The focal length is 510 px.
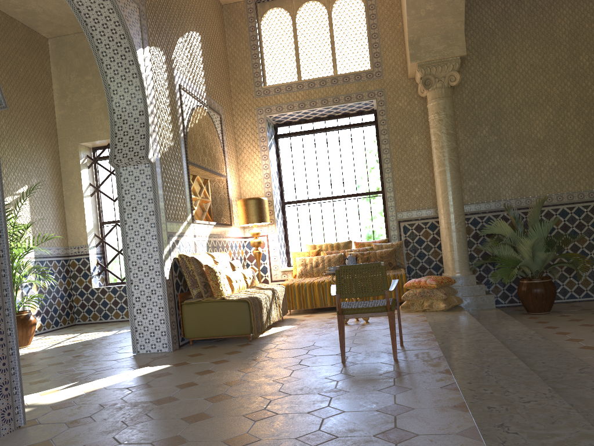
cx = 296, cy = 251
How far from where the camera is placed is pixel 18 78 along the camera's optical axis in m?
12.9

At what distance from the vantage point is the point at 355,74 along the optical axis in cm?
1273

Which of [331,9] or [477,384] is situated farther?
[331,9]

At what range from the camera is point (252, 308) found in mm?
8557

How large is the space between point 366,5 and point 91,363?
10519mm

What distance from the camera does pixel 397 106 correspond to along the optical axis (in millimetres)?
12568

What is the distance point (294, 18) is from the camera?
521 inches

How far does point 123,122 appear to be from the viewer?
845 cm

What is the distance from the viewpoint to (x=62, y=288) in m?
13.8

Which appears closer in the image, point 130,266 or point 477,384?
point 477,384

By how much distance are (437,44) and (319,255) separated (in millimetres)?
5461

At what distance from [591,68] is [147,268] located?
1076cm

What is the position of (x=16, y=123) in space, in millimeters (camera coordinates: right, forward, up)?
(-6927, 12686, 3166)

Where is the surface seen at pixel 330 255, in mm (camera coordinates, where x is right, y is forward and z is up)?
(799, 12302, -84)

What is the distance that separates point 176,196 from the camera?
30.3ft

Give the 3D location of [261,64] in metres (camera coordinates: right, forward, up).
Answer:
(-0.91, 13.33, 4.86)

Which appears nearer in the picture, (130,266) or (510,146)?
(130,266)

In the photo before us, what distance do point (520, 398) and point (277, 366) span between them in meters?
3.05

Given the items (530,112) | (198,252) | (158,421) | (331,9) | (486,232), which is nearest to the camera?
(158,421)

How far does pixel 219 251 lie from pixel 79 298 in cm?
539

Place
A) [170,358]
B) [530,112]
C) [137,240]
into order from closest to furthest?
[170,358] < [137,240] < [530,112]

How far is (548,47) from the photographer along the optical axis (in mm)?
11928

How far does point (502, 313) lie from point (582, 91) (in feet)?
18.7
